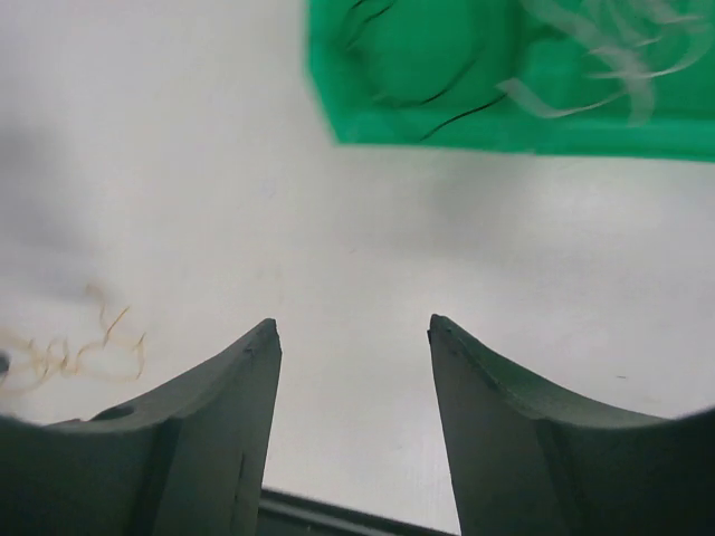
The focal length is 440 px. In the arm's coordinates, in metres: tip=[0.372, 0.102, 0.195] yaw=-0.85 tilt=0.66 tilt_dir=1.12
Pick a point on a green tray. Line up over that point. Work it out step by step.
Green tray: pixel (438, 73)
Going straight down, the gripper lands at: (428, 231)
Error right in the picture ~ 0.003 m
Error up in the picture ~ 0.105 m
Picture right, in the arm's axes = (cos(yaw), sin(yaw)) = (cos(-0.85), sin(-0.85)) = (0.660, -0.751)
Picture up, in the arm's axes = (-sin(yaw), cos(yaw)) = (0.751, 0.660)
Move = error right * picture right + error up * picture up = 0.003 * (0.660, -0.751) + 0.105 * (0.751, 0.660) = (0.081, 0.067) m
New position = tip + move = (0.372, 0.102) + (0.081, 0.067) = (0.453, 0.169) m
Length of the move = sqrt(0.081**2 + 0.067**2) = 0.105 m
Lined up already (within 0.02 m)? 0.105 >= 0.02, so no
